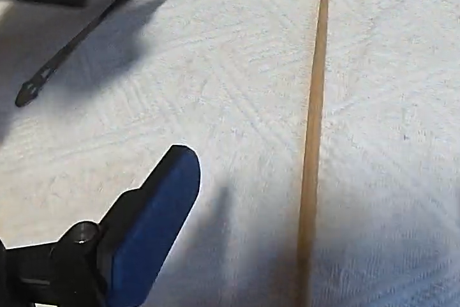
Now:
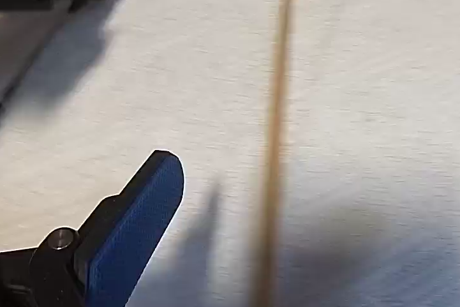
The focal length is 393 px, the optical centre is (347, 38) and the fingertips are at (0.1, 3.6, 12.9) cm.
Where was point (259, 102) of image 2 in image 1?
[292, 114]
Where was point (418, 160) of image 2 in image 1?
[452, 181]
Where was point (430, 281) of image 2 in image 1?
out of view
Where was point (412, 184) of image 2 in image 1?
[446, 204]
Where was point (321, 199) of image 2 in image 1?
[356, 215]
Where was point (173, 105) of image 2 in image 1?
[202, 112]
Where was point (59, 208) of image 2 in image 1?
[80, 211]
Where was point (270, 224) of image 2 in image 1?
[304, 237]
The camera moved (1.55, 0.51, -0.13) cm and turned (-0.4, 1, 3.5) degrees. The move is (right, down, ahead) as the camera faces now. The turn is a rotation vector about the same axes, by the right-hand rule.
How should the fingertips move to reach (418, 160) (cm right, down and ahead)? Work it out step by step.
Same point in image 1: (452, 181)
Lens distortion: too large to triangulate
Depth by eye ≈ 15.9 cm
Right of the camera ≈ 3.0 cm
Down from the camera ≈ 5.2 cm
Offset = (right, down, depth) - fingertips = (3.0, 5.2, 15.9) - (0.1, 3.6, 12.9) = (2.9, 1.6, 3.0) cm
Between the fingers? no
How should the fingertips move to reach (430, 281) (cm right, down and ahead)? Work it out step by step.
Same point in image 1: out of view, so can't triangulate
Depth by eye ≈ 12.4 cm
Right of the camera ≈ 3.1 cm
Down from the camera ≈ 9.0 cm
Offset = (right, down, depth) - fingertips = (3.1, 9.0, 12.4) - (0.1, 3.6, 12.9) = (3.0, 5.4, -0.5) cm
Between the fingers? no
